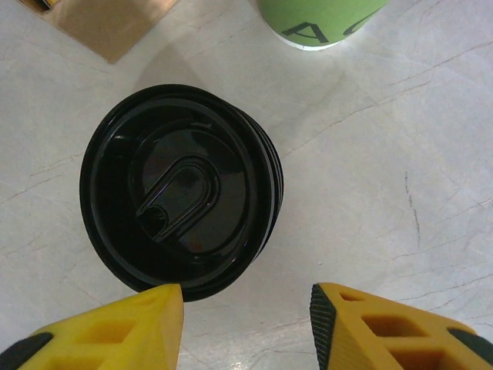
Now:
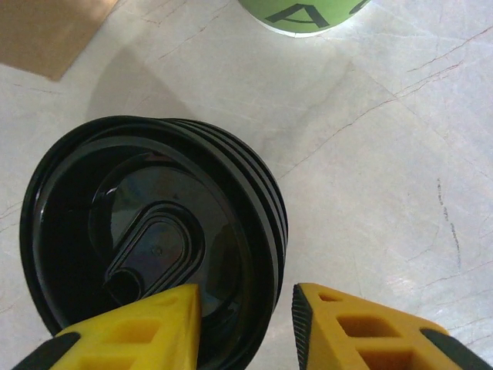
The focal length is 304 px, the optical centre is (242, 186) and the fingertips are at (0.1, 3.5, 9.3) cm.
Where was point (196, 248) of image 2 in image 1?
[213, 194]
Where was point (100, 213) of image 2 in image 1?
[140, 163]
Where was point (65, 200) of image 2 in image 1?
[119, 147]
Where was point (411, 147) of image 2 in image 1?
[386, 144]
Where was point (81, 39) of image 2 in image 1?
[137, 34]
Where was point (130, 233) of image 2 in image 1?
[163, 179]
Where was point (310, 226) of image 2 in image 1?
[300, 200]
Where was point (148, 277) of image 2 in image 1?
[172, 213]
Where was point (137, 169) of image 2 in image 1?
[175, 130]
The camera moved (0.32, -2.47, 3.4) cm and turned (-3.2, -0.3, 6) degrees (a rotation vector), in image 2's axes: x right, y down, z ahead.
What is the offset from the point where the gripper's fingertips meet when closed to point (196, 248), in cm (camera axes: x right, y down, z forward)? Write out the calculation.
Match in image 1: (213, 194)
Lens distortion: small
With the camera's turn undone = (213, 194) rotated by (3.2, 0.3, -6) degrees = (215, 180)
Disparity in y = 180 - 248 = -68 px
Pixels from centre = 180 - 186 = -6 px
Depth = (focal length · move down - pixels from centre · move ahead) / disparity = (304 · (-2.47) - (-6) · 3.4) / (-68) = (-750.88 - (-20.4)) / (-68) = -730.48 / (-68) = 10.7 cm
Right of the camera = (x - centre x) · depth / focal length = (196 - 242) · 10.7 / 304 = -1.6 cm
Down from the camera = (y - centre y) · depth / focal length = (248 - 186) · 10.7 / 304 = 2.2 cm
From the fingertips = (right, down, depth) - fingertips = (-1.6, 2.2, 10.7) - (0.1, 3.5, 9.3) = (-1.7, -1.3, 1.4) cm
Would the fingertips close on that exact spot? no
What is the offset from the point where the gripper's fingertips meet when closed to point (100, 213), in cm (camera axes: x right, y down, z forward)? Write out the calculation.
Match in image 1: (140, 163)
Lens distortion: small
With the camera's turn undone = (140, 163) rotated by (3.2, 0.3, -6) degrees = (139, 157)
Disparity in y = 157 - 213 = -56 px
Pixels from centre = 157 - 186 = -29 px
Depth = (focal length · move down - pixels from centre · move ahead) / disparity = (304 · (-2.47) - (-29) · 3.4) / (-56) = (-750.88 - (-98.6)) / (-56) = -652.28 / (-56) = 11.6 cm
Right of the camera = (x - centre x) · depth / focal length = (100 - 242) · 11.6 / 304 = -5.4 cm
Down from the camera = (y - centre y) · depth / focal length = (213 - 186) · 11.6 / 304 = 1.0 cm
From the fingertips = (right, down, depth) - fingertips = (-5.4, 1.0, 11.6) - (0.1, 3.5, 9.3) = (-5.5, -2.5, 2.3) cm
Would the fingertips close on that exact spot? no
